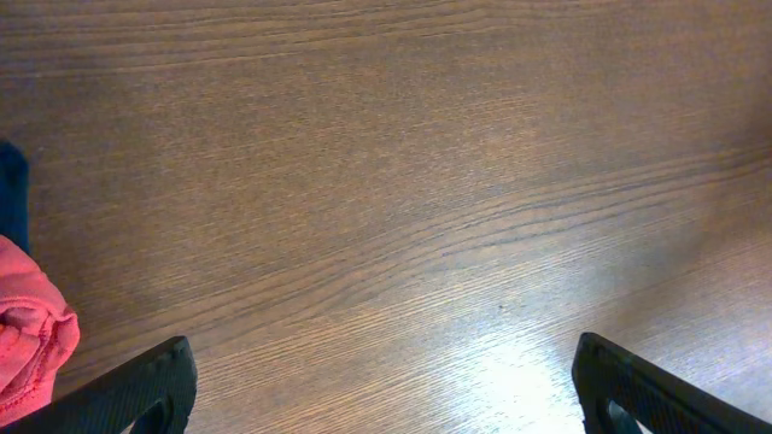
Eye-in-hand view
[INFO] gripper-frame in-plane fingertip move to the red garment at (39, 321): 15 cm to the left, 5 cm down
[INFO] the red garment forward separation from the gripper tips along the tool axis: 6 cm
